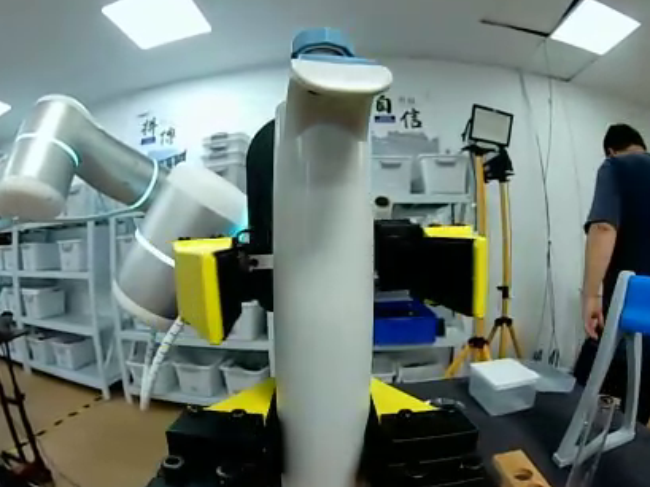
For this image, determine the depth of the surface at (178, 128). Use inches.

100.1 inches

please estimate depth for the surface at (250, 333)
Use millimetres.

1902 millimetres

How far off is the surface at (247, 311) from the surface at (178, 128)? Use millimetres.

1712 millimetres

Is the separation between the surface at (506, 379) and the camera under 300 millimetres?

no

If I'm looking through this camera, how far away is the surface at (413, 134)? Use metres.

2.372 metres

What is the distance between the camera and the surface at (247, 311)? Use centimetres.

189.3 centimetres

